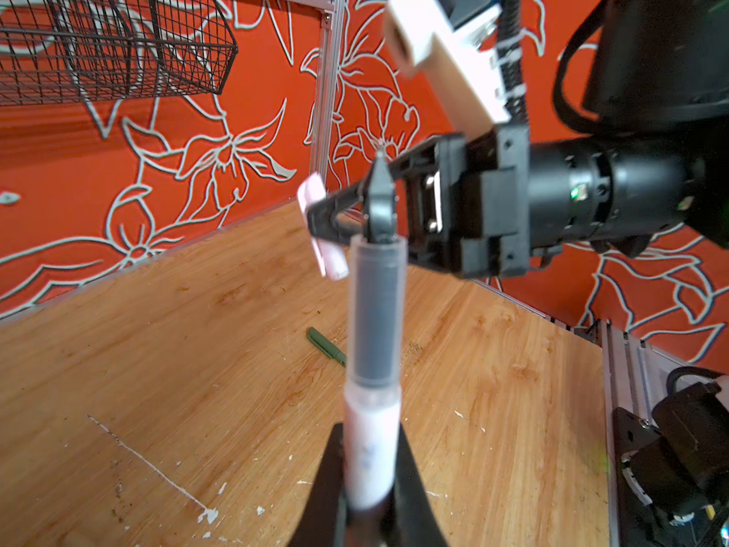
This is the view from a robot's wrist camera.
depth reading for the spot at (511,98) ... 16.3 centimeters
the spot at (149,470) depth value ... 30.8 centimeters
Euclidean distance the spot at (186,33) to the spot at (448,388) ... 61.5 centimeters
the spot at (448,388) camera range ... 44.2 centimeters
